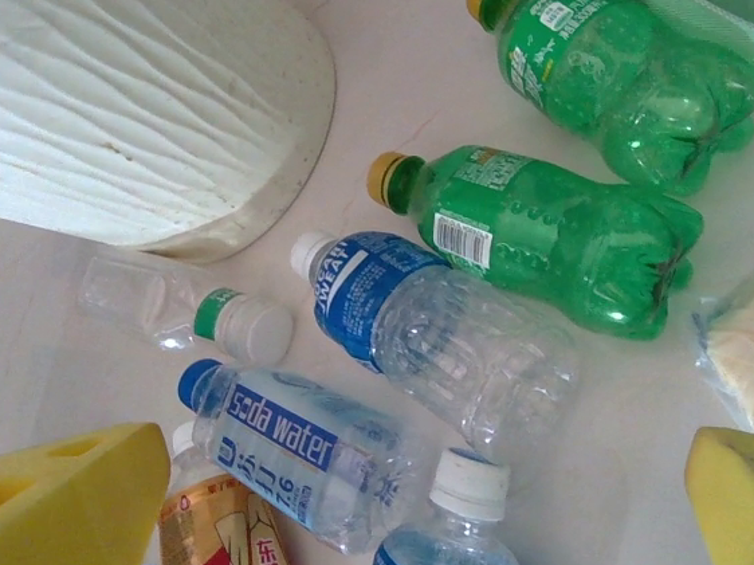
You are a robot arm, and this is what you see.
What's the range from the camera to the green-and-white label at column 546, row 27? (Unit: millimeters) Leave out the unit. 228
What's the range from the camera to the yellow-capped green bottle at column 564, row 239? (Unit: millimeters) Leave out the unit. 202
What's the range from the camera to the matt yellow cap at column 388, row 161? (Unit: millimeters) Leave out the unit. 278
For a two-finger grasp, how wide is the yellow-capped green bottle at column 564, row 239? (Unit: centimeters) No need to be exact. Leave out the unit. 6
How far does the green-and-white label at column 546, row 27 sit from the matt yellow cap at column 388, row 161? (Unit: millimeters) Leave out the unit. 100
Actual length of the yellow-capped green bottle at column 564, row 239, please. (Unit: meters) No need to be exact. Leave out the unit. 0.16
